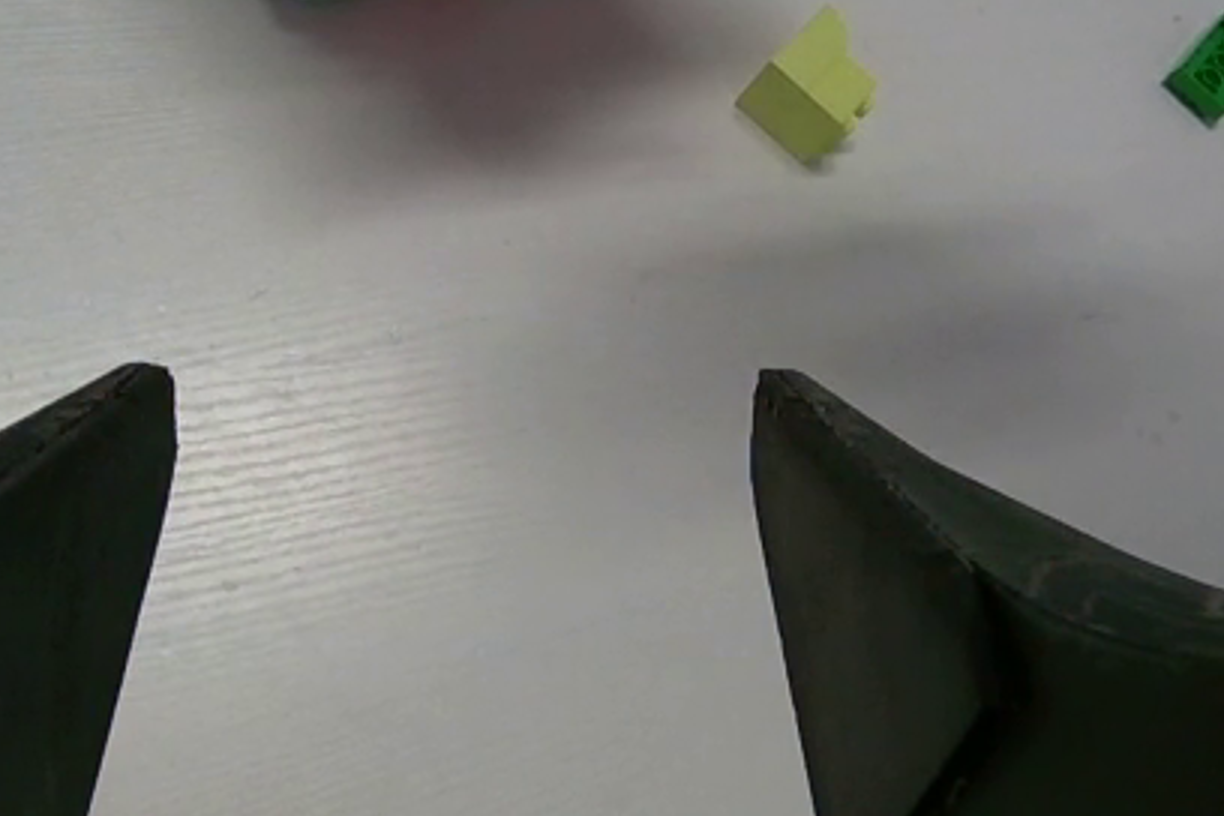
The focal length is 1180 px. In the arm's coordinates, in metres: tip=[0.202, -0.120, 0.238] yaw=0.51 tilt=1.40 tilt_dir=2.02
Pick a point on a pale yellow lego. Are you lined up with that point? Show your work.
Pale yellow lego: pixel (811, 91)
Where the gripper would land if lowered vertically: (235, 681)
Gap right in the image: about 0.194 m
Gap up in the image: about 0.227 m
Image right, in the arm's axes = (cos(yaw), sin(yaw)) = (cos(0.51), sin(0.51)) = (0.873, 0.488)
Image up, in the arm's axes = (-sin(yaw), cos(yaw)) = (-0.488, 0.873)
Move = gap right * image right + gap up * image up = 0.194 * (0.873, 0.488) + 0.227 * (-0.488, 0.873) = (0.059, 0.293) m
Target = tip + move = (0.202, -0.120) + (0.059, 0.293) = (0.261, 0.173) m
Length of the move = sqrt(0.059^2 + 0.293^2) = 0.299 m
Lined up (within 0.02 m)? 0.299 >= 0.02, so no
